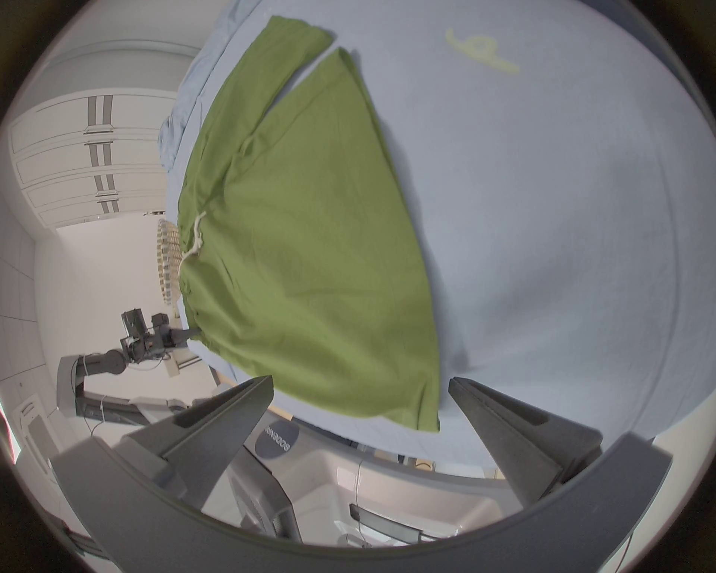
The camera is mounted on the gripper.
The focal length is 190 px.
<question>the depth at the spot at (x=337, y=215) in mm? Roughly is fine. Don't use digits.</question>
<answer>one hundred eleven millimetres</answer>
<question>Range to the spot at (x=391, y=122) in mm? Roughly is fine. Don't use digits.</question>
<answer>eighty-one millimetres</answer>
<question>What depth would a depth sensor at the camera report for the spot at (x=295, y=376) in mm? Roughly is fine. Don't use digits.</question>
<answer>one hundred fifty-eight millimetres</answer>
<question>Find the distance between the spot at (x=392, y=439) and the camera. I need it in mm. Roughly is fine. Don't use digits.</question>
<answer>one hundred fifty-one millimetres</answer>
